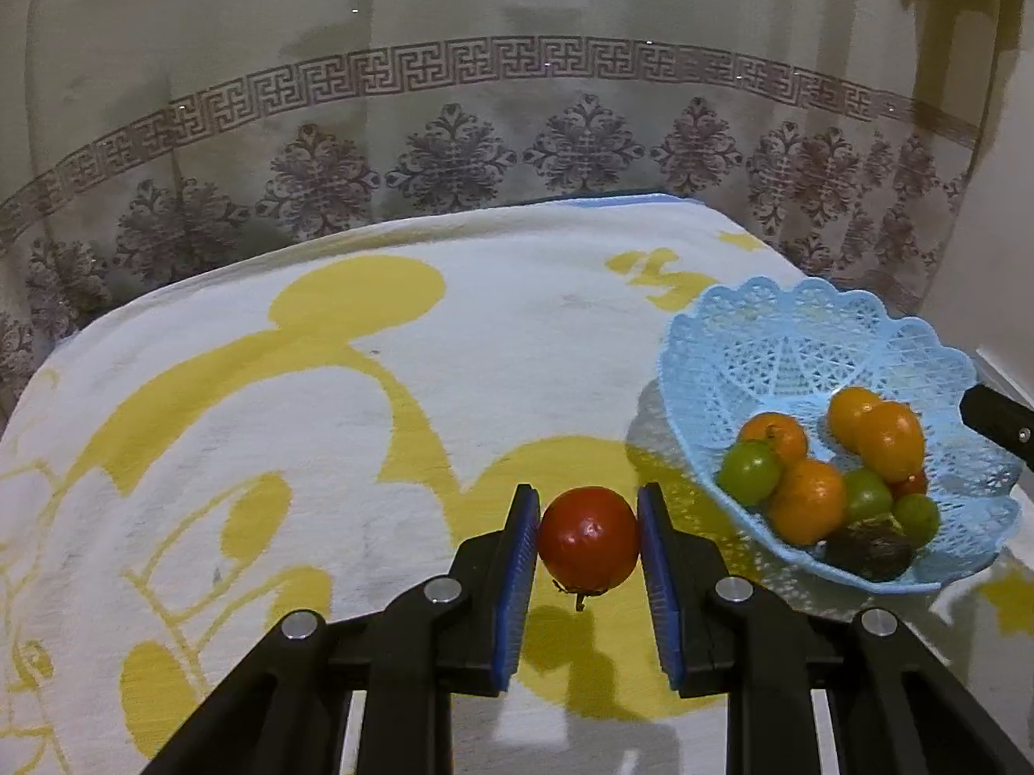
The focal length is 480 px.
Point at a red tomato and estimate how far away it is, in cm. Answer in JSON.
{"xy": [586, 542], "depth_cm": 11.0}
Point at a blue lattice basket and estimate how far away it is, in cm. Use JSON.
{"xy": [755, 348], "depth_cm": 29.3}
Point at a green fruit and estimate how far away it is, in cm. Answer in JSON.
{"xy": [751, 471], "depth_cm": 20.0}
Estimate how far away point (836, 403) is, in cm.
24.9
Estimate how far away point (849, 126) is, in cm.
50.6
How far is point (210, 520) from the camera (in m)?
0.196
